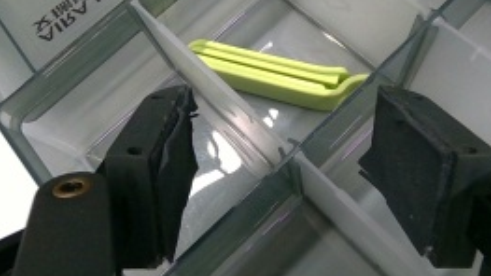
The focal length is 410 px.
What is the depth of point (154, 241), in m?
0.070
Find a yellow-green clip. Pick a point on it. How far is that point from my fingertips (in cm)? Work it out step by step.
Where the fingertips would meet: at (291, 124), depth ~ 11.2 cm
Yellow-green clip: at (308, 84), depth ~ 12.7 cm
Forward = object depth - fingertip depth = 12.7 - 11.2 = 1.5 cm
Right of the fingertips ~ 0.7 cm
Down from the fingertips ~ -1.2 cm
Total distance = sqrt(forward**2 + right**2 + down**2) = sqrt(1.5**2 + 0.7**2 + (-1.2)**2) = 2.0 cm
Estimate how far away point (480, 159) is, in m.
0.066
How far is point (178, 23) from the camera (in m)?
0.159
